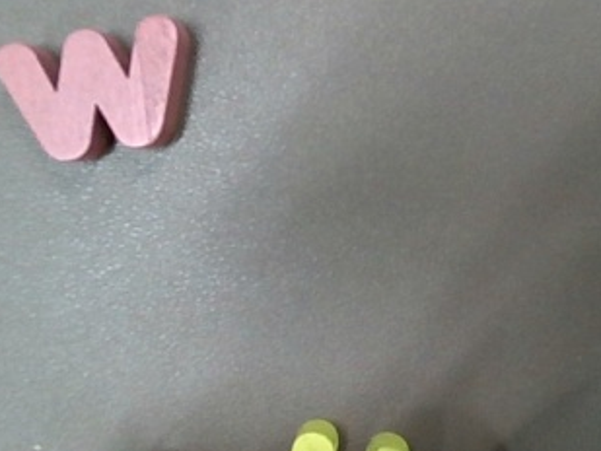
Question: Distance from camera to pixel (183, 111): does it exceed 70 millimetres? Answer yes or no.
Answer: Yes.

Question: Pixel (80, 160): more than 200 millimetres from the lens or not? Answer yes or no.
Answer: No.

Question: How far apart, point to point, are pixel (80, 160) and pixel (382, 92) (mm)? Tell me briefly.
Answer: Around 59 millimetres, point to point.

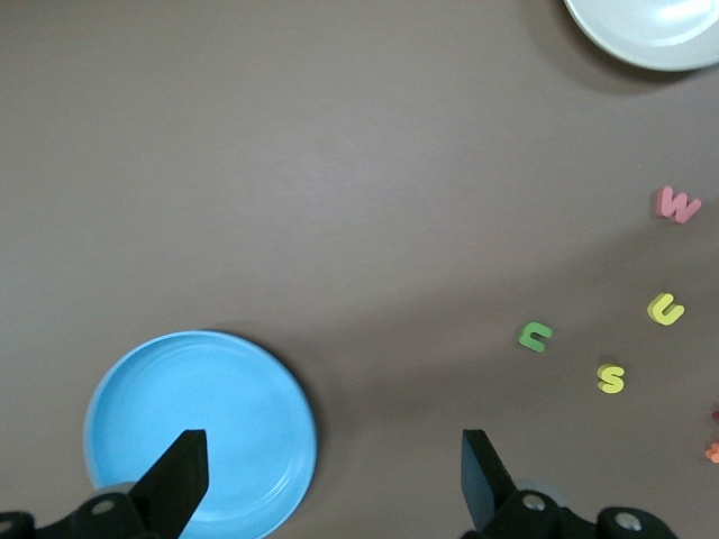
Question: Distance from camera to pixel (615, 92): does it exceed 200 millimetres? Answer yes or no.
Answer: Yes.

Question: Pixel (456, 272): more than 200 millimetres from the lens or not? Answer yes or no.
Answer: Yes.

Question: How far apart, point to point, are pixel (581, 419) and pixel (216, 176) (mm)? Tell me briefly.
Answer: Around 390 millimetres, point to point.

